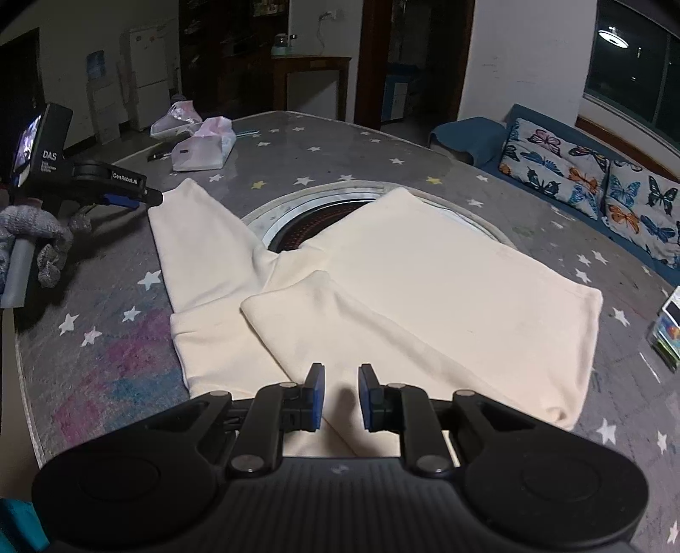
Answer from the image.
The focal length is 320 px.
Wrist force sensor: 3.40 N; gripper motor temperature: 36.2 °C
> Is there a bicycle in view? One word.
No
> Estimate the distance from the camera to the spot at (461, 57). [cm] Tell me briefly.
It's 154.2 cm away.
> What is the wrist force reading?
3.40 N
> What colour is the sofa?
The sofa is blue.
> In terms of depth, which comes first from the camera: the spot at (454, 285) or the grey star-print cloth-covered table seen at (106, 340)? Use a full sentence.
The grey star-print cloth-covered table seen at (106, 340) is in front.
> Please determine whether the spot at (477, 420) is closer to the camera than the spot at (388, 107). Yes or no?
yes
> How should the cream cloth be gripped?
Pinch an edge or fold gently.
